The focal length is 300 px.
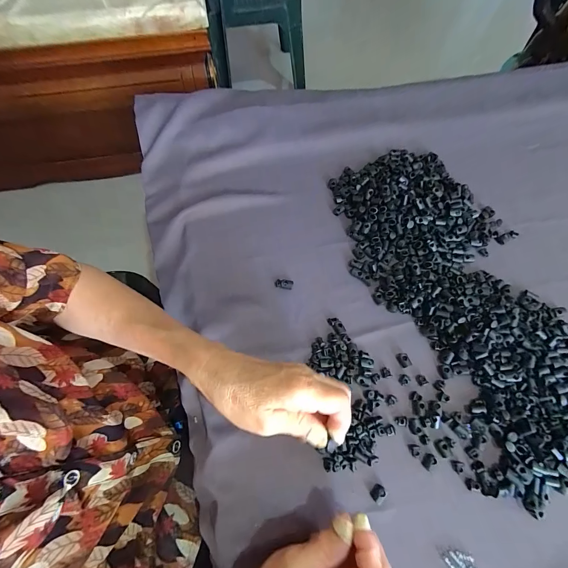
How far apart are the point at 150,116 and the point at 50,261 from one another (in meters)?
0.288

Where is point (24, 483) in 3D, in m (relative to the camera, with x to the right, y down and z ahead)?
(-0.194, 0.149, 0.224)

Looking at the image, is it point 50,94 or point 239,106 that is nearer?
point 239,106

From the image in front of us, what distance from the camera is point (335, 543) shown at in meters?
0.227

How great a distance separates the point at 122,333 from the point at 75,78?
91.3 centimetres

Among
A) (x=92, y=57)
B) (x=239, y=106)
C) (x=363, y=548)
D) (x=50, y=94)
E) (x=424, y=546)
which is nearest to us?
(x=363, y=548)

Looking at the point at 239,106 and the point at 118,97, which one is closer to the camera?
the point at 239,106

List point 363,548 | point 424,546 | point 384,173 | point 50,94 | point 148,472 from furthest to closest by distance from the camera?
1. point 50,94
2. point 384,173
3. point 148,472
4. point 424,546
5. point 363,548

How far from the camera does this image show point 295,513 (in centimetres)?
27.5

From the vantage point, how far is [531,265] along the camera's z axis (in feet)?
1.261

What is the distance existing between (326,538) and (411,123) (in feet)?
1.800

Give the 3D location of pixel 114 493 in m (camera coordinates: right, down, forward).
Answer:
(-0.154, 0.191, 0.272)

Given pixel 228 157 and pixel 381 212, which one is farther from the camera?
pixel 228 157

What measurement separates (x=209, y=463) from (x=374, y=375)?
189mm

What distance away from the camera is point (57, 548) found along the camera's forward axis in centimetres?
23.7

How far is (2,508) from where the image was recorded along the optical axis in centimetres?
20.7

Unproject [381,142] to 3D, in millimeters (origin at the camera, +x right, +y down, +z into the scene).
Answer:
(148, -216, 456)

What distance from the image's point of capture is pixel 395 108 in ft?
1.604

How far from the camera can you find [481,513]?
277 mm

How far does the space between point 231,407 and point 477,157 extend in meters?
0.514

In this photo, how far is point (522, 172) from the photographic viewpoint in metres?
0.454

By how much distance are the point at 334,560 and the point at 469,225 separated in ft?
1.281

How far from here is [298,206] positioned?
41.3 cm
